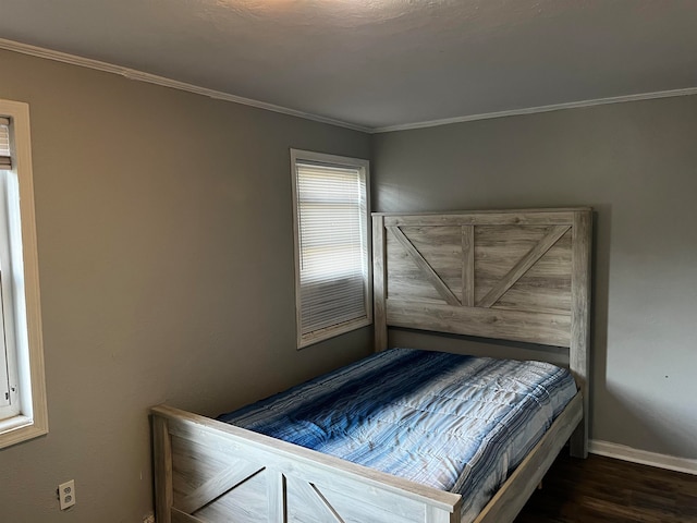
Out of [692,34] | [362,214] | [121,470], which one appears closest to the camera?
[692,34]

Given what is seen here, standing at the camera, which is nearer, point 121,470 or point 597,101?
point 121,470

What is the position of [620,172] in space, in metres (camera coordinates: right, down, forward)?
(1.75, -0.57, 3.44)

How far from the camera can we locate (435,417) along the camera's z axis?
2801 millimetres

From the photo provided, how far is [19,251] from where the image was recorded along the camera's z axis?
222 cm

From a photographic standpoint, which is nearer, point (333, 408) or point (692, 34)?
point (692, 34)

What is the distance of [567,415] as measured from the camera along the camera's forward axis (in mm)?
3254

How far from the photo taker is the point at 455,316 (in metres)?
3.98

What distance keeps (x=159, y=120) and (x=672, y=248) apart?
3.09 metres

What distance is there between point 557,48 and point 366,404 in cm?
203

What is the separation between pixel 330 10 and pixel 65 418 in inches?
80.4

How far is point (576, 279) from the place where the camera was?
11.5 ft

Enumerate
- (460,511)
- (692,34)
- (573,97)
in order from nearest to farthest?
1. (460,511)
2. (692,34)
3. (573,97)

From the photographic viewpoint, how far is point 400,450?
2.43 meters

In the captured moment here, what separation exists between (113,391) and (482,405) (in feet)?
6.24

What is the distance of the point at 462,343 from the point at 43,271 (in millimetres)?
2925

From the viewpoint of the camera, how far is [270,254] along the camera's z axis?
3.43m

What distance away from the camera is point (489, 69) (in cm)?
263

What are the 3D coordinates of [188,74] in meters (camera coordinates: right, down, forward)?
(-0.79, -0.93, 2.65)

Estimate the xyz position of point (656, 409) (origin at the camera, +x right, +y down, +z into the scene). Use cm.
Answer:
(198, 95, 343)

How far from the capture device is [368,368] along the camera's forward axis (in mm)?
3684

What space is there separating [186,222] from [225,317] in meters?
0.60

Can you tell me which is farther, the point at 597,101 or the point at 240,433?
the point at 597,101
